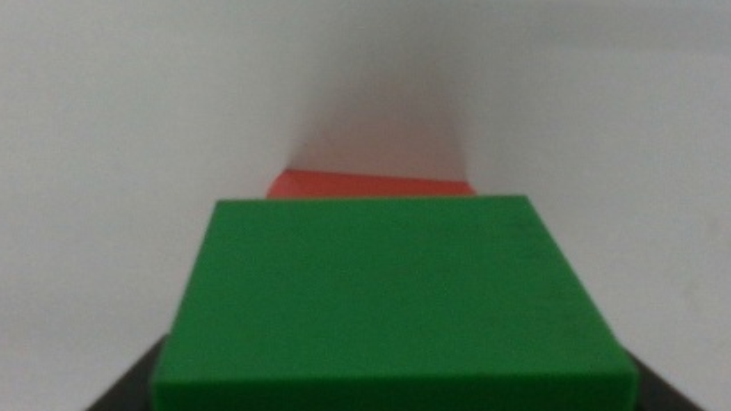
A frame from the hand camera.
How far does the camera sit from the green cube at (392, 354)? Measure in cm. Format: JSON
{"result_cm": 8.7}

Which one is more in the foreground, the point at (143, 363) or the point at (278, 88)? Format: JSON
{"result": "point at (143, 363)"}

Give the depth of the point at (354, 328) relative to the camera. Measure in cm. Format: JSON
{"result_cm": 9.3}

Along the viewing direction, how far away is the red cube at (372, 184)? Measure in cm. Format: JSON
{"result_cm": 20.9}

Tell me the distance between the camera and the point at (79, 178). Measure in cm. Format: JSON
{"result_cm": 21.0}

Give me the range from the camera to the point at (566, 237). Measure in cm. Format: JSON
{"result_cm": 21.8}

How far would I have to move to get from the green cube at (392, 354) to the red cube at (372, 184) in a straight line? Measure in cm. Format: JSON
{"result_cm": 12.4}

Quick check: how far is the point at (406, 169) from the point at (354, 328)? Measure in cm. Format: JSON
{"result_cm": 12.3}

